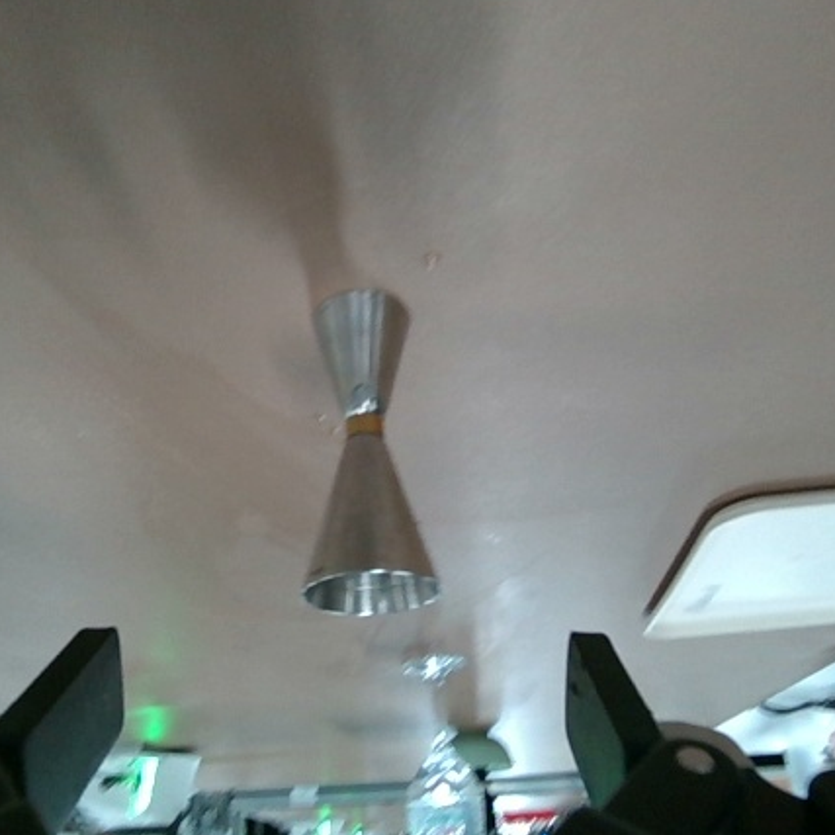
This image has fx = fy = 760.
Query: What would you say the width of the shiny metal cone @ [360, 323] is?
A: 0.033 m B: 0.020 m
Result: A
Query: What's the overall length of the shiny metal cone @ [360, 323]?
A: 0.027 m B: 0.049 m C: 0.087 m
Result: B
